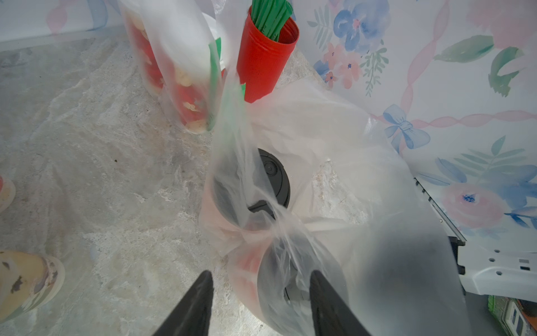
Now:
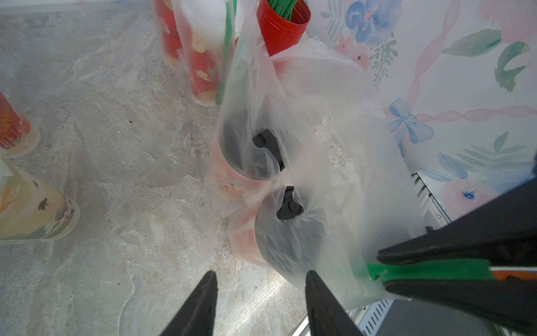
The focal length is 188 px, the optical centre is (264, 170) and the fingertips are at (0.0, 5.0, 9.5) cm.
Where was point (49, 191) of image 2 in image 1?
[24, 264]
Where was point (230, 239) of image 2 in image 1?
[231, 278]
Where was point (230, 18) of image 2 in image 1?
[214, 58]
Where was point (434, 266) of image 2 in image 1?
out of view
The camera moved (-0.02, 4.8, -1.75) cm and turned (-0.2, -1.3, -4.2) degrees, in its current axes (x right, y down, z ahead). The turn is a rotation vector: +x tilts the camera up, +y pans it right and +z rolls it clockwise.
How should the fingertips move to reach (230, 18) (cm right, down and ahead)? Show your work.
Same point in image 1: (214, 58)
Lens distortion: small, but non-square pixels can throw off triangulation
Depth by eye ≈ 21.1 cm
Right of the camera ≈ -3.9 cm
Down from the camera ≈ -16.0 cm
Offset = (right, down, depth) - fingertips = (-3.9, -16.0, 21.1) - (0.0, 5.0, 9.5) = (-3.9, -21.0, 11.6) cm
If I closed now, would that point be between the fingertips? no
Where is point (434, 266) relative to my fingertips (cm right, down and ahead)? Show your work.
Same point in image 1: out of view, so can't triangulate
Depth by eye ≈ 9.6 cm
Right of the camera ≈ 8.7 cm
Down from the camera ≈ 4.6 cm
Offset = (right, down, depth) - fingertips = (8.7, 4.6, 9.6) - (0.0, 5.0, 9.5) = (8.7, -0.4, 0.1) cm
If I closed now, would that point be between the fingertips? no
